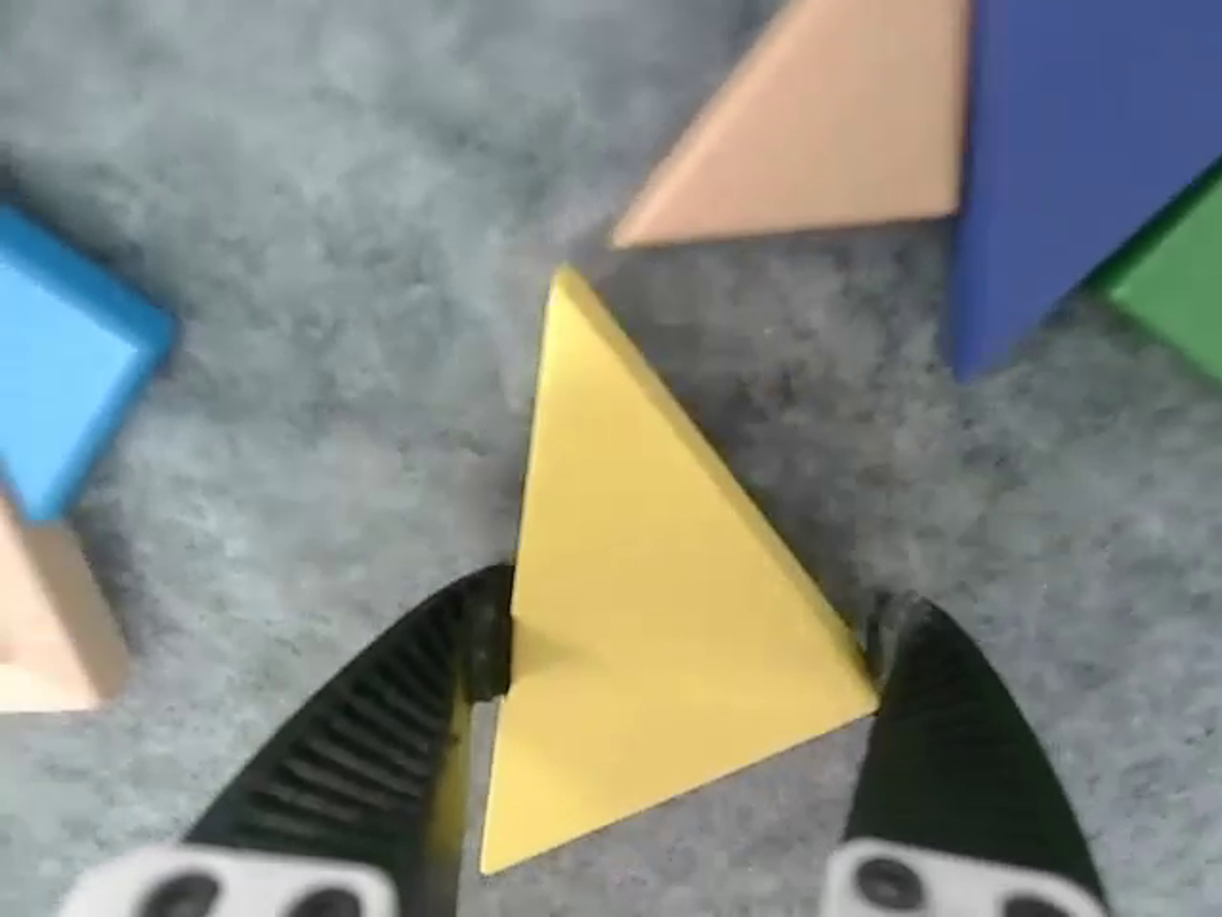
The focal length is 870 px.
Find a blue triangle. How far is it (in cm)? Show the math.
Pixel: (1096, 94)
Edge pixels: (965, 177), (1172, 196)
Span in the image = √((1172 - 965)² + (196 - 177)²) = 208 px
Real span ≈ 2.1 cm
Distance from the camera = focal length × real span / span in the image = 870 × 2.1 / 208 = 8.8 cm
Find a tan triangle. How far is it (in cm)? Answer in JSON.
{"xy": [833, 128], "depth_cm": 9.2}
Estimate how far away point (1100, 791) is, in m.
0.140
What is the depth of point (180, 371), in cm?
12.0
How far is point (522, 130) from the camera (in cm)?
10.0
